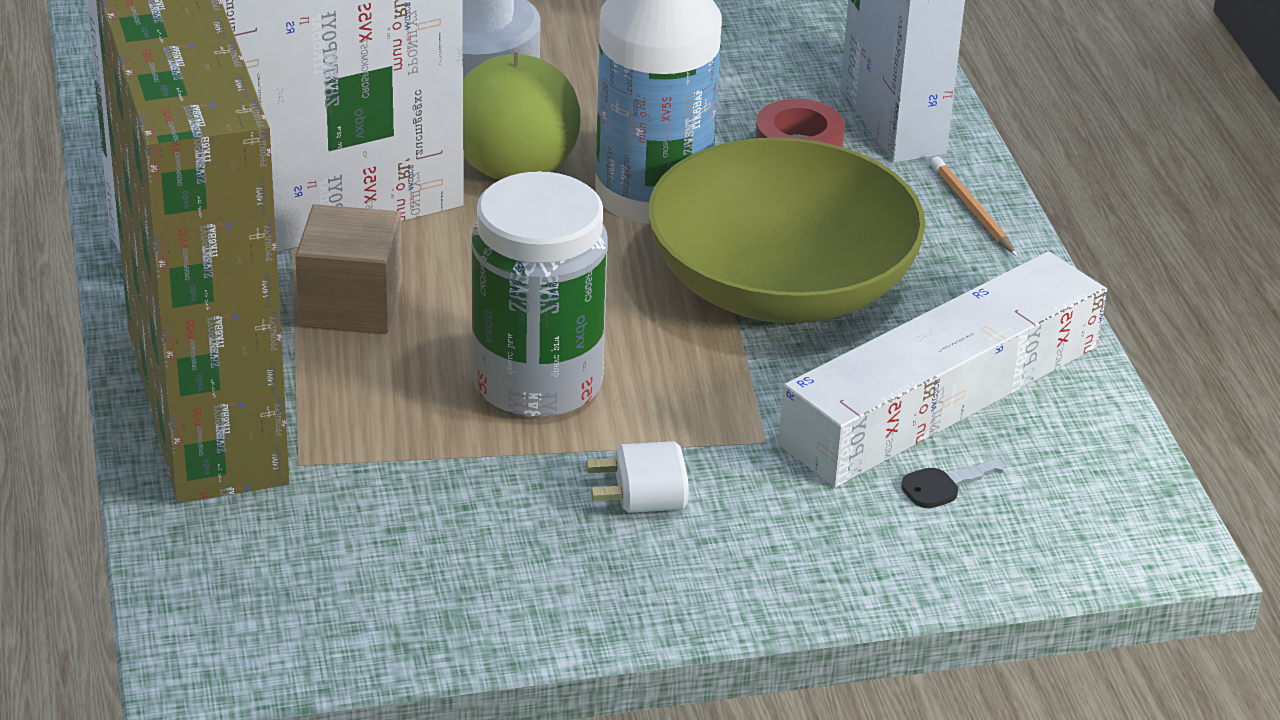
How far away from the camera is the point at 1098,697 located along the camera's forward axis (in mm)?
2455

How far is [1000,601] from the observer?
138.7 cm

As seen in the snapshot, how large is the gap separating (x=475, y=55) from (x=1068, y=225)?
1.422 meters

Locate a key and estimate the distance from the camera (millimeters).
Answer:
[942,483], 1452 millimeters

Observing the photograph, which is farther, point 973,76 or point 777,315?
point 973,76

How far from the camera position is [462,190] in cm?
163.3

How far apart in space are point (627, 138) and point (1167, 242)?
1.512 meters

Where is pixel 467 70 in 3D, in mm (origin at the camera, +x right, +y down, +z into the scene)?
(-105, -175, 1720)

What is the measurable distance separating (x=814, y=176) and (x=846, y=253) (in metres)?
0.053

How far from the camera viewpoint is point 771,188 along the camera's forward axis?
163.0 centimetres

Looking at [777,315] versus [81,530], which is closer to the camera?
[777,315]

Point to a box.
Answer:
[197,242]

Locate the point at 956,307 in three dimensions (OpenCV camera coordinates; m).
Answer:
(0.168, -0.028, 1.509)

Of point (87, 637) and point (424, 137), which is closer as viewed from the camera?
point (424, 137)

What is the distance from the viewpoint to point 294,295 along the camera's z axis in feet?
5.138

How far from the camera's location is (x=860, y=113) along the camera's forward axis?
68.05 inches

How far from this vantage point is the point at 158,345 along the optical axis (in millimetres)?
1385

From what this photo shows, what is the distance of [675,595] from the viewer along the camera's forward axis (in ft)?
4.537

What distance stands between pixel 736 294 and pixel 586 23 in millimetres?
354
